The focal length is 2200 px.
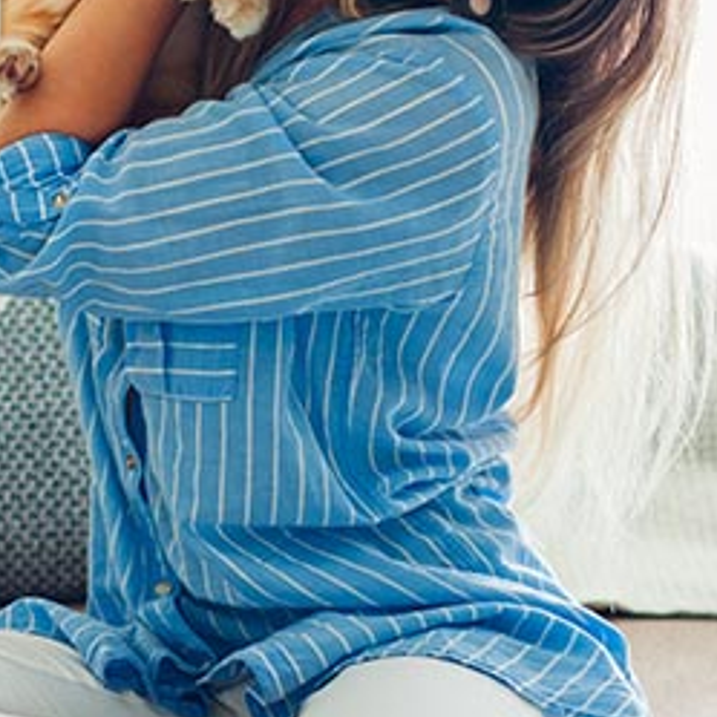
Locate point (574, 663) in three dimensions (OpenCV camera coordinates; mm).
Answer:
(129, 183, 1339)

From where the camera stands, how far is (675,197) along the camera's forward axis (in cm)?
156

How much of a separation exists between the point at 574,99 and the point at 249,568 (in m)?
0.39

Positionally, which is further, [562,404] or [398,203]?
[562,404]

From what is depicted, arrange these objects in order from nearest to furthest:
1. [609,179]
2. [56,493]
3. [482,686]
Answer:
[482,686] < [609,179] < [56,493]

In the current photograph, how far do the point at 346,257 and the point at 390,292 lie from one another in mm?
41

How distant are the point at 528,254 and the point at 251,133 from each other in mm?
307

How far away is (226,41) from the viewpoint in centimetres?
150

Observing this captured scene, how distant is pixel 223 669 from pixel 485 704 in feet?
0.61

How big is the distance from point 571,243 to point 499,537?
9.2 inches

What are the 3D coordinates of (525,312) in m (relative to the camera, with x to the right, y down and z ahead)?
(0.12, -0.03, 1.60)

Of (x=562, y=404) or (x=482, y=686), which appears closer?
(x=482, y=686)

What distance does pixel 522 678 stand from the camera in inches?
51.6

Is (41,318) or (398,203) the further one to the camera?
(41,318)

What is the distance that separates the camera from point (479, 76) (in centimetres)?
135

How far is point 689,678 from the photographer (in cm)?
195

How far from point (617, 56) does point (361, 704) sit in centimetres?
47

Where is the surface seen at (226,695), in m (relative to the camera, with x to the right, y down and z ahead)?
(-0.09, 0.22, 1.41)

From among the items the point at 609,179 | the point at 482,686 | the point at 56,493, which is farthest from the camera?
the point at 56,493

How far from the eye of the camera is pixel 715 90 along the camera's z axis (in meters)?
3.42

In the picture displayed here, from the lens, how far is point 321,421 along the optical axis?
4.48 ft

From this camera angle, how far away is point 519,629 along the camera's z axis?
1.34 metres

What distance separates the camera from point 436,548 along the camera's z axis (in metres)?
1.37
